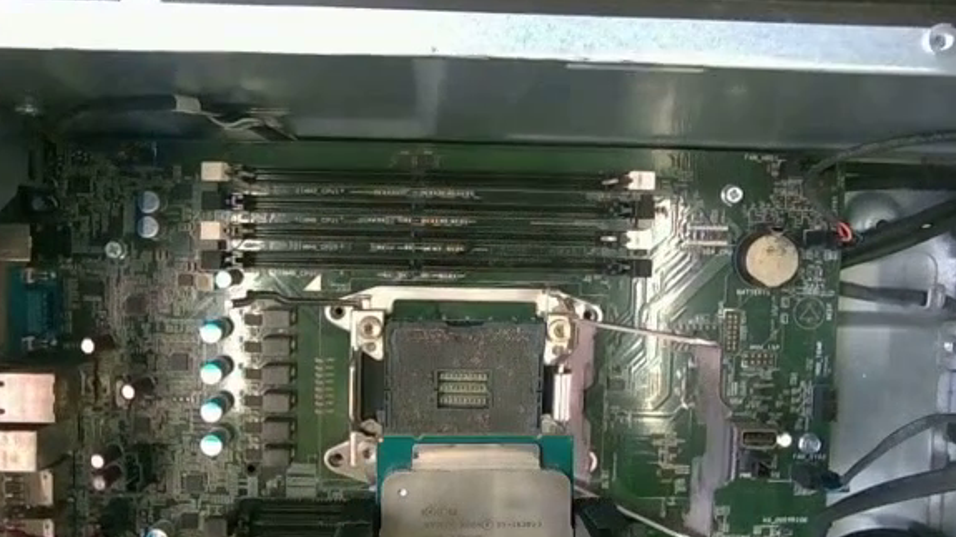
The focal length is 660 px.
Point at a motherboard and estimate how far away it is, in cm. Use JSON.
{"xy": [265, 313], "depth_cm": 24.2}
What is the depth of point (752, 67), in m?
0.096
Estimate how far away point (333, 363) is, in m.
0.247
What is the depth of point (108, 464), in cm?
24.0
